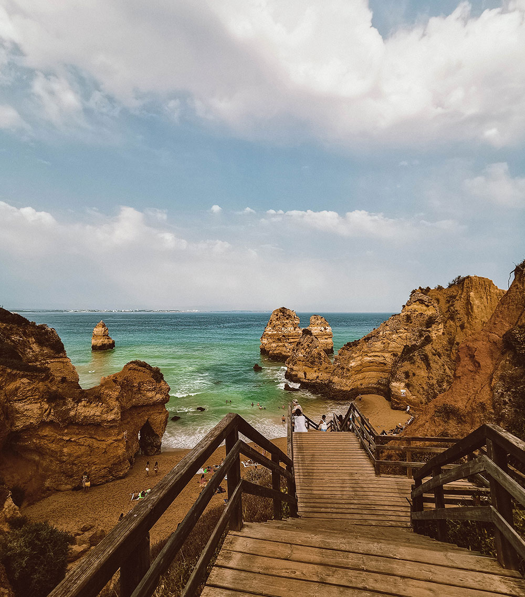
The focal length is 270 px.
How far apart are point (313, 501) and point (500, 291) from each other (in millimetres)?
26641

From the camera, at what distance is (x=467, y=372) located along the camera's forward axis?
1110cm

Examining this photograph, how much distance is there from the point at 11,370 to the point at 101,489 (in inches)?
309

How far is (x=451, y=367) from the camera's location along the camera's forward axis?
76.7 feet

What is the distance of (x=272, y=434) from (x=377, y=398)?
1180 centimetres

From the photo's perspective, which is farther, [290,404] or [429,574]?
[290,404]

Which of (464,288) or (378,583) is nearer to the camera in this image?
(378,583)

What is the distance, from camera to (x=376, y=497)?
7414 mm

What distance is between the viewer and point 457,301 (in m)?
26.9

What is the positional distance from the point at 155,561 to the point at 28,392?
1619 centimetres

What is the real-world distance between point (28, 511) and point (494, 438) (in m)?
18.7

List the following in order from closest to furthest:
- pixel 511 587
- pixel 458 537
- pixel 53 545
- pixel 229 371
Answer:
pixel 511 587 < pixel 458 537 < pixel 53 545 < pixel 229 371

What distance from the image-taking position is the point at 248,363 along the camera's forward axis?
51.4 meters

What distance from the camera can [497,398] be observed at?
9.50m

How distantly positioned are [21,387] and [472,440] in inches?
687

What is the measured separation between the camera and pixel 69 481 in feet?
47.5

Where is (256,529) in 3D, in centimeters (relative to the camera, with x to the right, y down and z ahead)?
(-6, 264, 311)

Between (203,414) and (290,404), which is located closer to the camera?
(290,404)

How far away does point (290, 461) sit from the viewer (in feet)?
19.7

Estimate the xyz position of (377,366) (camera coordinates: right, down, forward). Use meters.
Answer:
(12.60, 7.46, 29.94)

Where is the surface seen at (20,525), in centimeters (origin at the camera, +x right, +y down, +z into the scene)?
(-912, 855, 1027)

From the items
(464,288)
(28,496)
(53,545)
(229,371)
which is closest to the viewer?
(53,545)

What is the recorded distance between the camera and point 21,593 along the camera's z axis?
320 inches
